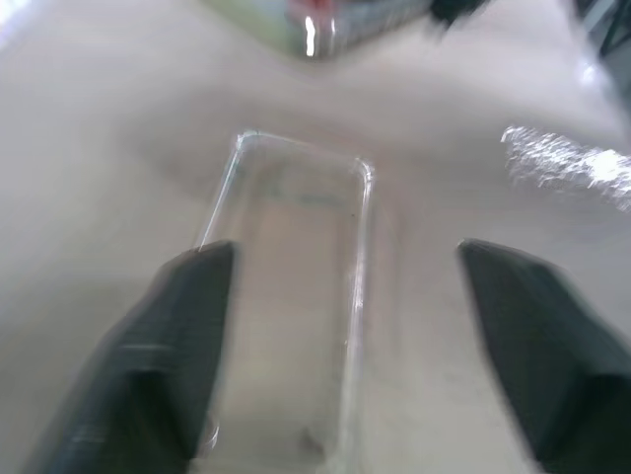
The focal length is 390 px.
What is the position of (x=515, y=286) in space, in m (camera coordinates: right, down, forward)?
(0.040, 0.010, 0.078)

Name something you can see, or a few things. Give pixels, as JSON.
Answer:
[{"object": "clear plastic phone case", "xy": [291, 295]}]

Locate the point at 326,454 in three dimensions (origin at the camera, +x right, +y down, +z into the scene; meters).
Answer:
(0.003, 0.058, 0.104)

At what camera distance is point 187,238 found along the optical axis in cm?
13.8

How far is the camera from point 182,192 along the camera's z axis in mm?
150

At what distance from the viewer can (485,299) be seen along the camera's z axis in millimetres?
89

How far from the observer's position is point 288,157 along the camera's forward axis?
173mm

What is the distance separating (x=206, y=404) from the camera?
71 mm

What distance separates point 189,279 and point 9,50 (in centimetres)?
18.5

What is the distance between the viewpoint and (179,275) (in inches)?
2.99

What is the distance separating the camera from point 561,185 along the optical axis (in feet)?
0.672

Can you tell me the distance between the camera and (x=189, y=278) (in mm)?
76
